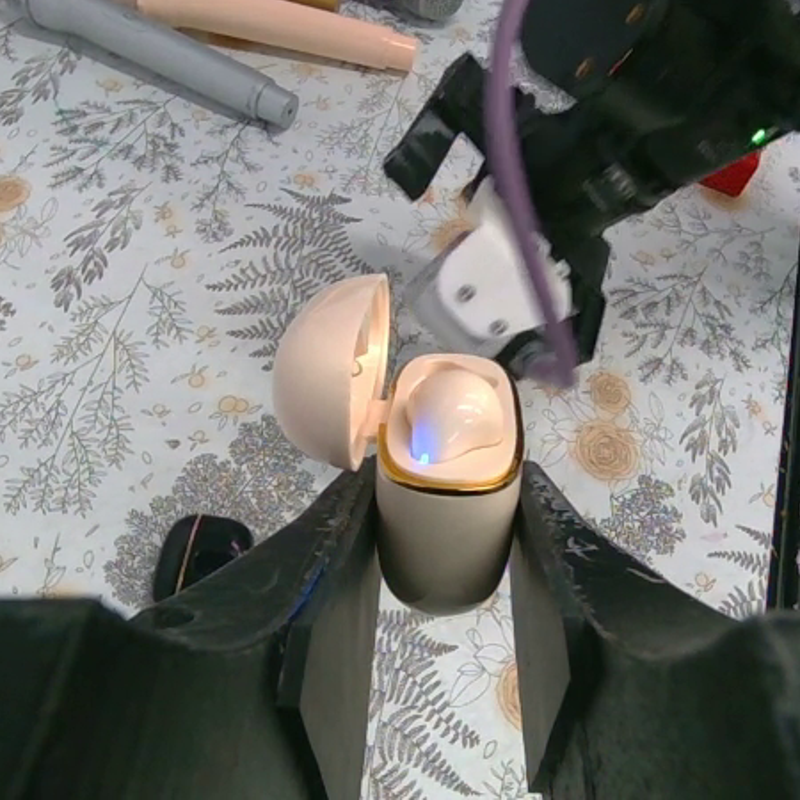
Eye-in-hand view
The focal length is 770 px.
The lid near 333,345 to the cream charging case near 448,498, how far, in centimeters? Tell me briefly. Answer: About 2.8 cm, straight-line.
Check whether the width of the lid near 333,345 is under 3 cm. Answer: Yes
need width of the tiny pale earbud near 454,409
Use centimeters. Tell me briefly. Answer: It's about 1.4 cm across.
